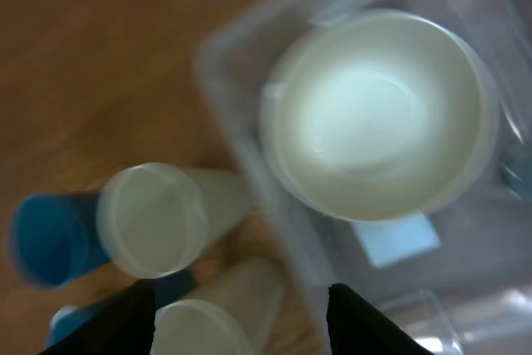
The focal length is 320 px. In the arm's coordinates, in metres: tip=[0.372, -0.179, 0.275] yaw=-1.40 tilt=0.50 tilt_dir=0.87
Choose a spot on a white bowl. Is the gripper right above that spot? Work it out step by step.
White bowl: pixel (379, 114)
Going straight down, the gripper lands at: (317, 203)
Error right in the picture ~ 0.049 m
Error up in the picture ~ 0.080 m
Picture right, in the arm's axes = (cos(yaw), sin(yaw)) = (cos(-1.40), sin(-1.40)) = (0.170, -0.985)
Picture up, in the arm's axes = (-sin(yaw), cos(yaw)) = (0.985, 0.170)
Move = error right * picture right + error up * picture up = 0.049 * (0.170, -0.985) + 0.080 * (0.985, 0.170) = (0.087, -0.035) m
New position = tip + move = (0.372, -0.179) + (0.087, -0.035) = (0.459, -0.214) m
Distance to move = sqrt(0.087**2 + (-0.035)**2) = 0.094 m
Lined up (within 0.02 m)? 0.094 >= 0.02, so no
